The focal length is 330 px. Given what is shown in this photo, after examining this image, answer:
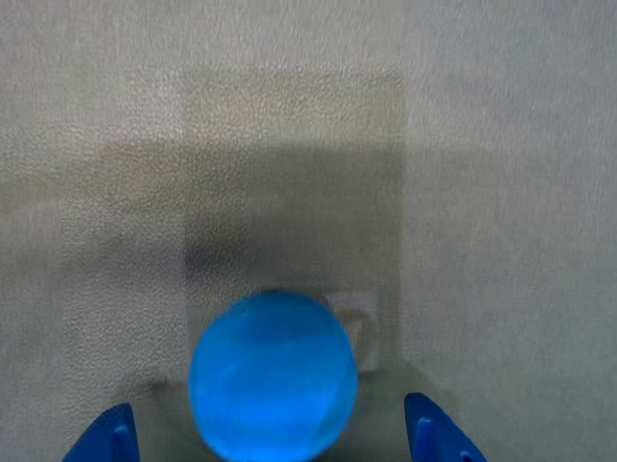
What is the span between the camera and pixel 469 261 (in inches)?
3.96

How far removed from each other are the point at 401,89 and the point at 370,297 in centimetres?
6.0

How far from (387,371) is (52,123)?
0.374 ft

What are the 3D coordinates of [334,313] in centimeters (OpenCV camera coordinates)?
(0.8, 2.3, 9.8)

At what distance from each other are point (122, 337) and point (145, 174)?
0.148 feet

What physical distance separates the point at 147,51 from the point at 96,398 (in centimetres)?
9.5

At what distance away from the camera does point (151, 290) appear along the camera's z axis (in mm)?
92

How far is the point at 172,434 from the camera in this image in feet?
0.32

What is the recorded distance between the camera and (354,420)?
0.334ft

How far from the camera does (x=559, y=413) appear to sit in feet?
0.36

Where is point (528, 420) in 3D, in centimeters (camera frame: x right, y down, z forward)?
(7.2, 6.0, 10.8)

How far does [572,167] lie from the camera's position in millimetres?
101

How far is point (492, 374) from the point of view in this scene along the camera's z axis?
105 millimetres

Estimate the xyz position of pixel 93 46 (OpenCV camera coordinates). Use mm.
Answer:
(-54, -48, 84)

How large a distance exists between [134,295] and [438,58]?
0.11 m

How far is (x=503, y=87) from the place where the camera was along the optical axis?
3.81 inches

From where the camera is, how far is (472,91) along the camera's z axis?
0.10 metres

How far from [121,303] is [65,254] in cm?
1.9
